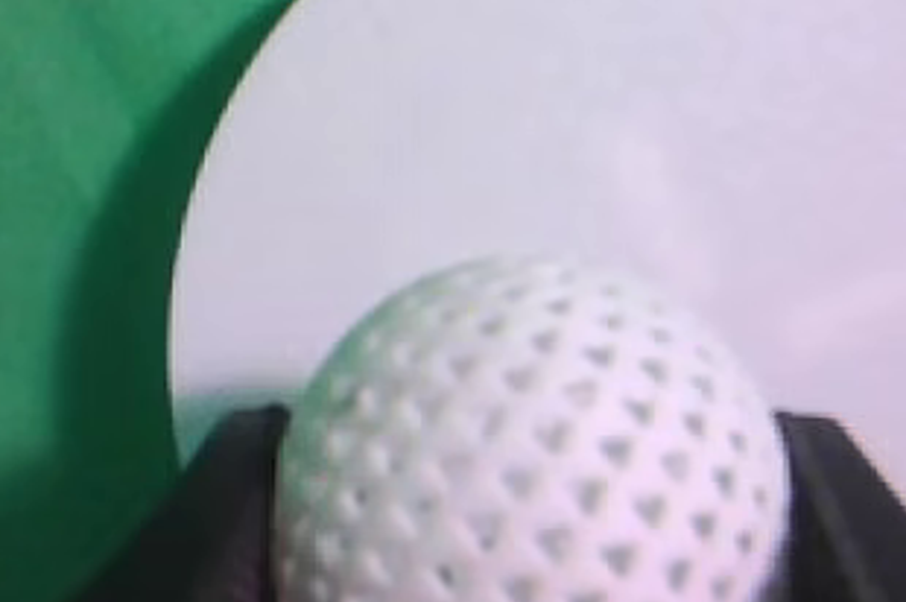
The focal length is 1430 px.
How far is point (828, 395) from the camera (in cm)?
16.3
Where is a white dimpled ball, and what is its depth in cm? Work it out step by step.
Location: (530, 507)
Edges: (278, 501), (780, 564)
Size in pixels = √((780 − 278)² + (564 − 501)²) = 506 px
True size ≈ 3.5 cm
Distance from the camera = focal length × true size ÷ size in pixels = 1430 × 3.5 ÷ 506 = 9.9 cm
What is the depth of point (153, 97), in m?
0.177
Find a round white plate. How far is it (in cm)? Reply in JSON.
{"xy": [778, 56], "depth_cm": 15.9}
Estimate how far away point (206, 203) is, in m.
0.163
